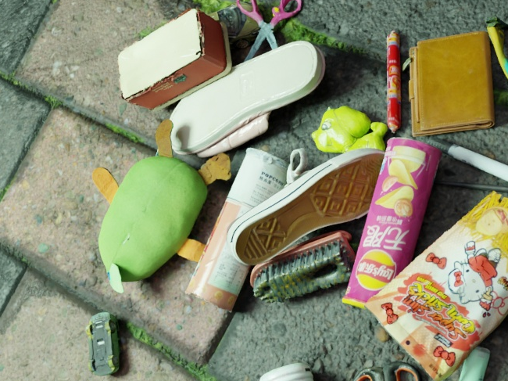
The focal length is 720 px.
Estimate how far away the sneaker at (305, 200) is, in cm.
92.4
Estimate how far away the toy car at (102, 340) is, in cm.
103.3
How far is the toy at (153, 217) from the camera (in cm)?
102.5
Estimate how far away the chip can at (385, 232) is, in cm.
87.9
